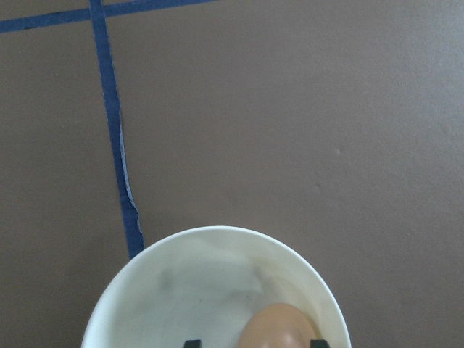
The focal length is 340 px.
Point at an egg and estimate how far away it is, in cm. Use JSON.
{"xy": [279, 325], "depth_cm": 18.1}
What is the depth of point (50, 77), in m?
0.225
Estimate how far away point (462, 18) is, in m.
0.262
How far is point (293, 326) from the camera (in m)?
0.180
